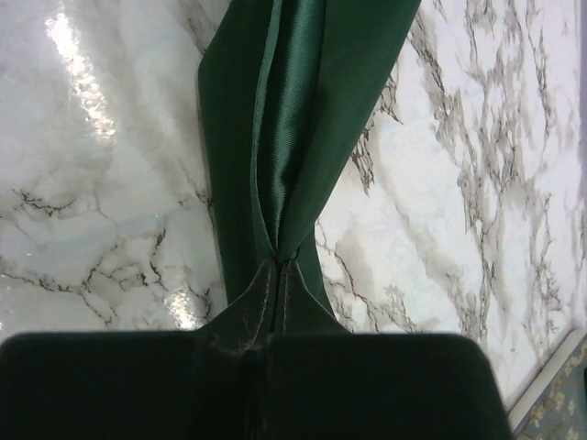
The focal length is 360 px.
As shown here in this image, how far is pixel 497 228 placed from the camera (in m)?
0.333

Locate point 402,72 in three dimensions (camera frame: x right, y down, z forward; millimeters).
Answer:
(74, -104, 249)

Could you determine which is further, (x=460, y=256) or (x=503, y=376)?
(x=503, y=376)

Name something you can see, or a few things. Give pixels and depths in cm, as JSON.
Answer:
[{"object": "napkin", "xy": [293, 137], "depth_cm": 14.7}]

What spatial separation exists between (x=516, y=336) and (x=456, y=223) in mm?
173

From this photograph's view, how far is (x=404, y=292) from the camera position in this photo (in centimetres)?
27.4

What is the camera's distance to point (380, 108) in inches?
9.50

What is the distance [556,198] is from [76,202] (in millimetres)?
448

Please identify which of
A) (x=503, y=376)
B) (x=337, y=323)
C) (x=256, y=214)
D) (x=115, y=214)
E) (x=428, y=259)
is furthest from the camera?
(x=503, y=376)

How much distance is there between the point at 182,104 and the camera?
0.573 feet

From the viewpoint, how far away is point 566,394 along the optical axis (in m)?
0.448

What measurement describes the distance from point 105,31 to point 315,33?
9.1 centimetres

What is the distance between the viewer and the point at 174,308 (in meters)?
0.183

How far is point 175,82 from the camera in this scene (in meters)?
0.172

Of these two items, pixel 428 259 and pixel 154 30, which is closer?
pixel 154 30

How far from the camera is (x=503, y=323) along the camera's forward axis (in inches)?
14.12

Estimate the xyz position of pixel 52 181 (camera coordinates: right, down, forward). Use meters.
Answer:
(-0.103, -0.017, 0.150)

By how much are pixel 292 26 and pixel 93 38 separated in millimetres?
86
